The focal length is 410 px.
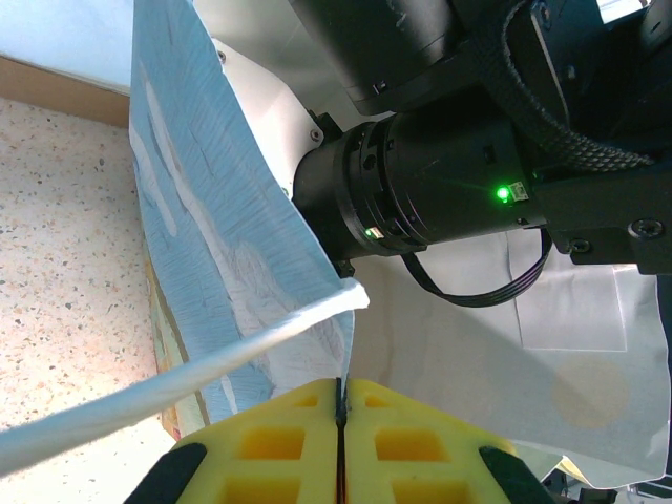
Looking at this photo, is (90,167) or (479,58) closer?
(479,58)

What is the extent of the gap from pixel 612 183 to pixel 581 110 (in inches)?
1.13

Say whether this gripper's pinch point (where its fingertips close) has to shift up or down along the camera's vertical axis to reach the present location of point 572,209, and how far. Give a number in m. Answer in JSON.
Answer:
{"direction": "up", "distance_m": 0.044}

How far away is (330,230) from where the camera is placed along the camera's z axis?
17.5 centimetres

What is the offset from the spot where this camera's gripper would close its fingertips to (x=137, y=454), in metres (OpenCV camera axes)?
(-0.138, 0.105, 0.186)

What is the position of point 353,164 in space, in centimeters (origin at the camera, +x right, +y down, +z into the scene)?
(0.7, -3.4, 16.0)

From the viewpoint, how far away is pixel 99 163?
0.296 m

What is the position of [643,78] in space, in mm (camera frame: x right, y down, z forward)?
(67, -38, 89)

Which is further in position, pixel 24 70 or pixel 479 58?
pixel 24 70

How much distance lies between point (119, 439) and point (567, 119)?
1.025 feet

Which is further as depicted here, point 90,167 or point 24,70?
point 90,167

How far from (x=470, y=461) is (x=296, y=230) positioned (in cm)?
6.5

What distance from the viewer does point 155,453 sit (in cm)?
28.5

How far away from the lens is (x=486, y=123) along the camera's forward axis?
0.122m

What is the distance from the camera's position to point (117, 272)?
291 millimetres

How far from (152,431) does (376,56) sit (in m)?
0.286

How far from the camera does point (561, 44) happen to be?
0.321 ft

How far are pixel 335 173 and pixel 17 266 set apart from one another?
0.229 m

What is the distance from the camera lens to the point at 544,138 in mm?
96

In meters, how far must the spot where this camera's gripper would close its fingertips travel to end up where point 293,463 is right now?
0.036

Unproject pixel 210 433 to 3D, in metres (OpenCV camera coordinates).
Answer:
(-0.020, 0.029, 0.066)

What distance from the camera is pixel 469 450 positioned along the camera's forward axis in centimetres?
6.0

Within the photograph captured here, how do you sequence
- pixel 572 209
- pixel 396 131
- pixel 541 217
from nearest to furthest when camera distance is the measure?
pixel 572 209 → pixel 541 217 → pixel 396 131

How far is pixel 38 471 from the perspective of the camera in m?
0.249

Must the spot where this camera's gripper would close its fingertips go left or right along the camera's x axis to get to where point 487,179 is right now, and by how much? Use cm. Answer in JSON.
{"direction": "right", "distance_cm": 4.5}

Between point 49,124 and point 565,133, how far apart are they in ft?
1.054

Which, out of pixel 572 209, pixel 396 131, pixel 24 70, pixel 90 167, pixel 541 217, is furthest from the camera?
pixel 90 167
